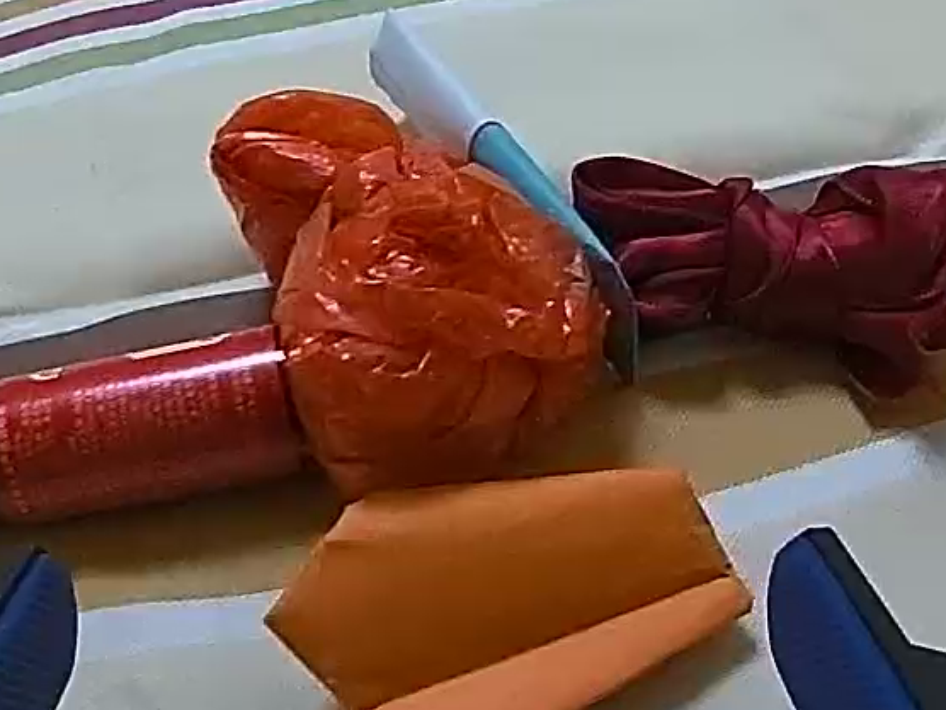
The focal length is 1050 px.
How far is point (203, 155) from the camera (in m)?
0.223
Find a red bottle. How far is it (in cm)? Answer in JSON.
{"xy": [109, 426], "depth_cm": 14.8}
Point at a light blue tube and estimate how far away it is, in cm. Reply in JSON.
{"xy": [463, 120], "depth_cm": 18.9}
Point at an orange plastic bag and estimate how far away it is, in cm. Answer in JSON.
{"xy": [422, 297], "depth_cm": 13.1}
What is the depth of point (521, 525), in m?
0.133
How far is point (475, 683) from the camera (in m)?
0.127
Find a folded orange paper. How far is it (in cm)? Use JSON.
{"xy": [509, 610], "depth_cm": 13.0}
